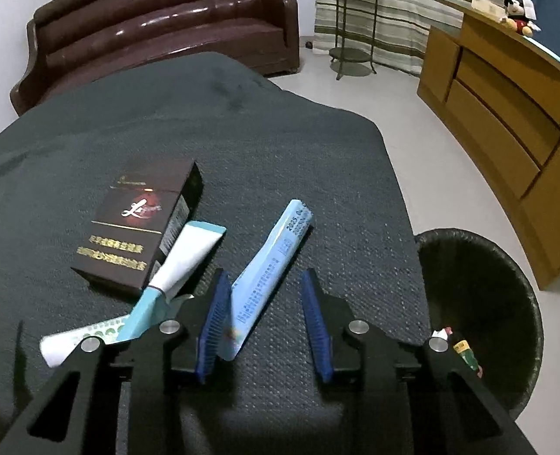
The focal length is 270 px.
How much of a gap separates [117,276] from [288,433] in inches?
4.25

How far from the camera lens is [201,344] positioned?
7.2cm

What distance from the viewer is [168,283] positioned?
4.43 inches

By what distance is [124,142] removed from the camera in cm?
21.0

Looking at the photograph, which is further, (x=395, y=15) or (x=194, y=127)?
(x=395, y=15)

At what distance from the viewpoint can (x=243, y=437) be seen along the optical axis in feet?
0.29

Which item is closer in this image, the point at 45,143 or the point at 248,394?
the point at 248,394

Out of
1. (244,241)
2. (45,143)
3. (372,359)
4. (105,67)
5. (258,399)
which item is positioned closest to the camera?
(372,359)

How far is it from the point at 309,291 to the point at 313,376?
0.138 feet

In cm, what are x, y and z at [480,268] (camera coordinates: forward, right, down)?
(26.5, 25.2, 5.6)

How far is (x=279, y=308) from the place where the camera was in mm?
126

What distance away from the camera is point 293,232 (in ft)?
0.44

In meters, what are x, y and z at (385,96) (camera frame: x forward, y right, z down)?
(1.356, 0.635, -0.757)

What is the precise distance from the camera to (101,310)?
122 millimetres

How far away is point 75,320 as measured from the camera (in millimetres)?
116

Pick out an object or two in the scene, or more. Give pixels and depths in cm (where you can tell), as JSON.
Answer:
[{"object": "slim light-blue packet", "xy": [274, 260], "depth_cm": 12.5}, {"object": "wooden cabinet", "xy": [518, 113]}, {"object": "dark cigarette box", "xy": [137, 230], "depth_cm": 12.8}, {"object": "dark cloth table", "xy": [48, 147], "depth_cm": 22.2}, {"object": "black mesh bin", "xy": [478, 278]}]

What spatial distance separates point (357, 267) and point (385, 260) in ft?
0.06

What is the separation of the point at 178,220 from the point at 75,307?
0.09 m
